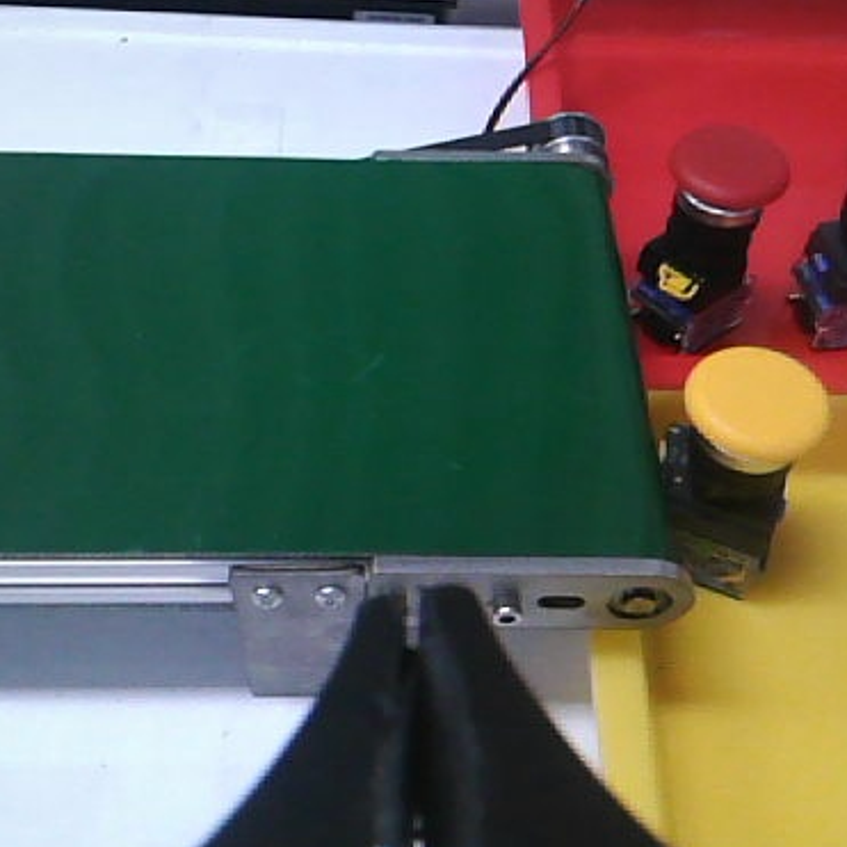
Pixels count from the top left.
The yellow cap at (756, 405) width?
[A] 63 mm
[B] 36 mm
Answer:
[B]
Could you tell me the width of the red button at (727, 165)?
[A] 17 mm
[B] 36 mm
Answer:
[B]
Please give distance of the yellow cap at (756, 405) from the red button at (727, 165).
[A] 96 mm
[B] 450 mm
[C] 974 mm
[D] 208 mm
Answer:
[A]
